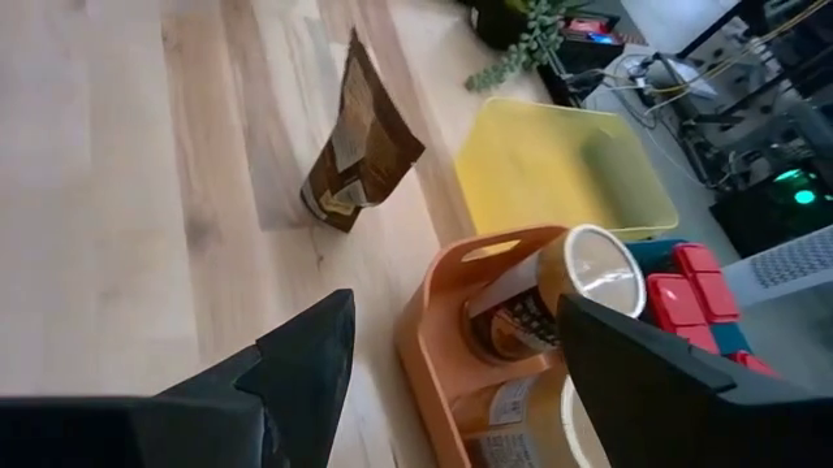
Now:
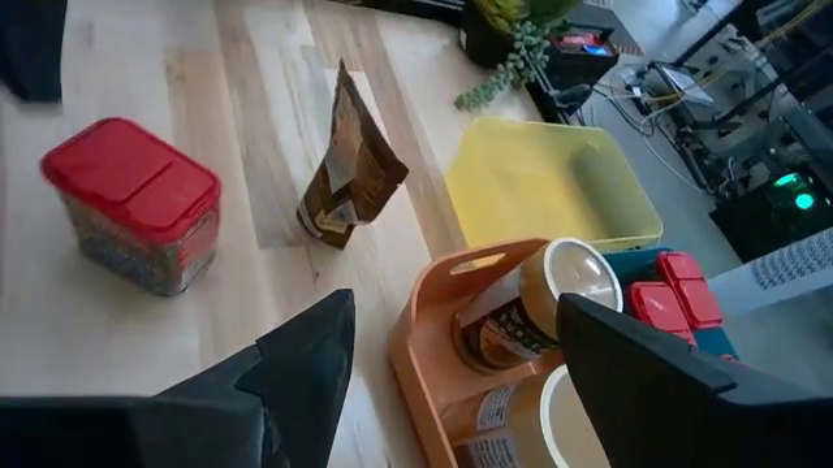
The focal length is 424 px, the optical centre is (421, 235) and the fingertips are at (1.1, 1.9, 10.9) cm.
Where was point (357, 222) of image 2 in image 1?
[365, 204]
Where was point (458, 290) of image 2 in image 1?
[469, 277]
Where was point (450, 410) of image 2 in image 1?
[460, 402]
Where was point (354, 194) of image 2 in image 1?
[363, 174]
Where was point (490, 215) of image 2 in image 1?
[501, 200]
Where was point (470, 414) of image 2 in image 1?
[482, 407]
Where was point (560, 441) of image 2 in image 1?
[582, 439]
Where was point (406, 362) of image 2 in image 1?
[415, 351]
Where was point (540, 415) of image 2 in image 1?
[562, 411]
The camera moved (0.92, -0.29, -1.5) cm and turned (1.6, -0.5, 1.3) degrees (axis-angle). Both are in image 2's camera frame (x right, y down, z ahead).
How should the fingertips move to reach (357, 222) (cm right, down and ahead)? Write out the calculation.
Same point in image 1: (365, 204)
Lens distortion: small
Without the rotation = (365, 204) rotated by (-1.6, 0.5, -1.3) degrees = (368, 217)
Parallax in x = 368 - 357 = 11 px
Pixels from centre = 368 - 421 = -53 px
Depth = (focal length * move right - pixels from centre * move ahead) / parallax = (424 * 0.92 - (-53) * (-1.5)) / 11 = (390.08 - 79.5) / 11 = 310.58 / 11 = 28.2 cm
Right of the camera = (x - centre x) * depth / focal length = (357 - 421) * 28.2 / 424 = -4.3 cm
Down from the camera = (y - centre y) * depth / focal length = (222 - 235) * 28.2 / 424 = -0.9 cm
Offset = (right, down, depth) - fingertips = (-4.3, -0.9, 28.2) - (1.1, 1.9, 10.9) = (-5.4, -2.8, 17.3) cm
Between the fingers? no
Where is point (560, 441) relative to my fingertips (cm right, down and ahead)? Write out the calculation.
Same point in image 1: (582, 439)
Lens distortion: small
Without the rotation = (582, 439) rotated by (-1.6, 0.5, -1.3) degrees = (593, 451)
Parallax in x = 593 - 560 = 33 px
Pixels from centre = 593 - 421 = 172 px
Depth = (focal length * move right - pixels from centre * move ahead) / parallax = (424 * 0.92 - 172 * (-1.5)) / 33 = (390.08 - (-258)) / 33 = 648.08 / 33 = 19.6 cm
Right of the camera = (x - centre x) * depth / focal length = (560 - 421) * 19.6 / 424 = 6.4 cm
Down from the camera = (y - centre y) * depth / focal length = (441 - 235) * 19.6 / 424 = 9.5 cm
Offset = (right, down, depth) - fingertips = (6.4, 9.5, 19.6) - (1.1, 1.9, 10.9) = (5.3, 7.6, 8.7) cm
Between the fingers? no
